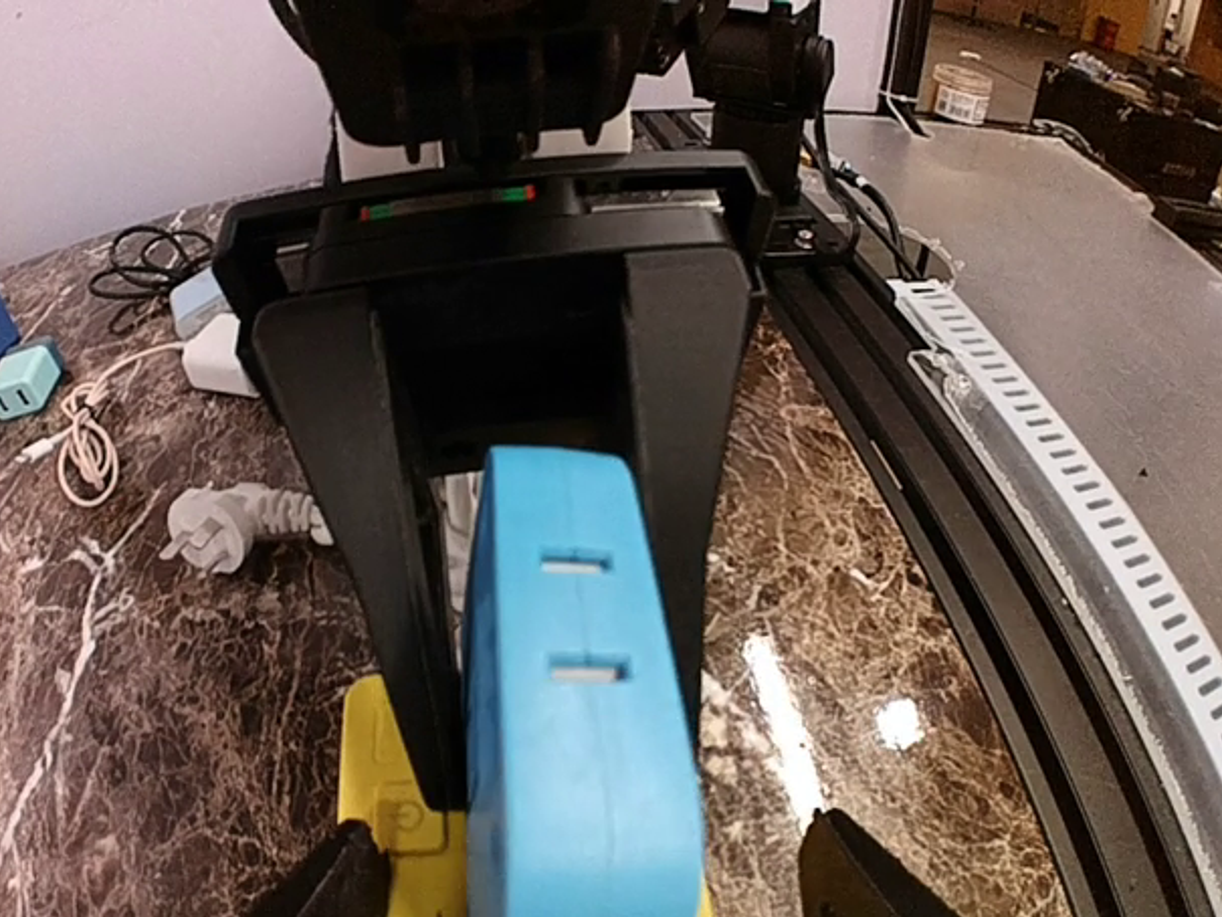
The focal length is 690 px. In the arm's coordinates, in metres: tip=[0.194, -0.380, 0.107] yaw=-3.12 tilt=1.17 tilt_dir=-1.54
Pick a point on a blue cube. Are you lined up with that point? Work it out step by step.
Blue cube: at (27, 374)
Where the gripper would land if lowered straight down: (595, 855)
Error right in the image ≈ -0.330 m
Error up in the image ≈ 0.241 m
Image right, in the arm's axes = (cos(yaw), sin(yaw)) = (cos(-3.12), sin(-3.12)) = (-1.000, -0.022)
Image up, in the arm's axes = (-sin(yaw), cos(yaw)) = (0.022, -1.000)
Move = error right × image right + error up × image up = -0.330 × (-1.000, -0.022) + 0.241 × (0.022, -1.000) = (0.335, -0.234) m
Goal = tip + move = (0.194, -0.380) + (0.335, -0.234) = (0.529, -0.614) m
Distance to move = √(0.335² + (-0.234)²) = 0.409 m
Lined up (within 0.02 m)? 0.409 ≥ 0.02, so no
